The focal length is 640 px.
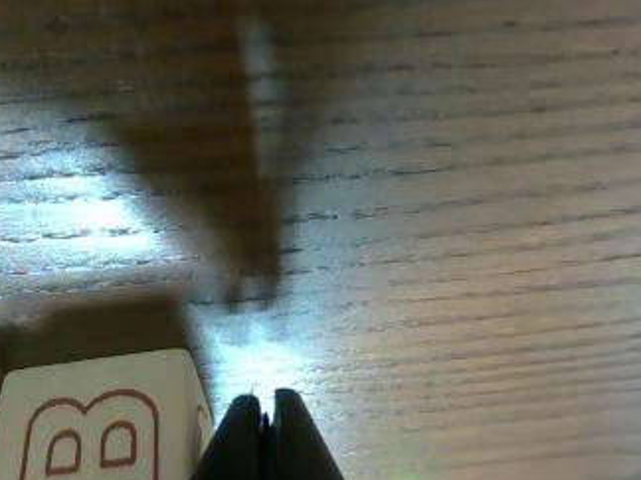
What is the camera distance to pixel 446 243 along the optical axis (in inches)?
3.55

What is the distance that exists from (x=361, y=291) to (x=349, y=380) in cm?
2.4

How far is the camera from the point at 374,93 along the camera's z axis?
7.0 centimetres

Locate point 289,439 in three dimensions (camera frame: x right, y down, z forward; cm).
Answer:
(-0.4, 2.4, 7.7)

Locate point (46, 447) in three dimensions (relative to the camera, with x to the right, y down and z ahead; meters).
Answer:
(-0.039, 0.030, 0.089)

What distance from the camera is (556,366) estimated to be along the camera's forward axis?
0.121 m

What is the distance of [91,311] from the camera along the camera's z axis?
0.088 m

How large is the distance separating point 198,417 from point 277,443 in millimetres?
24

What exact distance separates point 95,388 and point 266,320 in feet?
0.090

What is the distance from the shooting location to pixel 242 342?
10.0cm

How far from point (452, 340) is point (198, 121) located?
61 millimetres

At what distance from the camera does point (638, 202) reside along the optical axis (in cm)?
9.0

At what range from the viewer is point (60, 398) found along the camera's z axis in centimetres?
9.3

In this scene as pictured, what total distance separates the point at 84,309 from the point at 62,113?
0.033 metres

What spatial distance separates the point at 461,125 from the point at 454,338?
4.5 cm

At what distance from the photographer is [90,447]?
0.089 meters

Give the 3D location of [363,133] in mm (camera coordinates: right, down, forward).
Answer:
(5, -12, 73)

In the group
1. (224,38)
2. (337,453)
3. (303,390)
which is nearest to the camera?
(224,38)

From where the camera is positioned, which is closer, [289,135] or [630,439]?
[289,135]

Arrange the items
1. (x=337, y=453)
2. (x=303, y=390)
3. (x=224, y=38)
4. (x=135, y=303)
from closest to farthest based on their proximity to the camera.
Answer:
(x=224, y=38) → (x=135, y=303) → (x=303, y=390) → (x=337, y=453)

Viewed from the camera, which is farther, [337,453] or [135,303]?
[337,453]

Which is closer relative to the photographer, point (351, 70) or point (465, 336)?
point (351, 70)

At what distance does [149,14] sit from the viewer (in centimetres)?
5.8
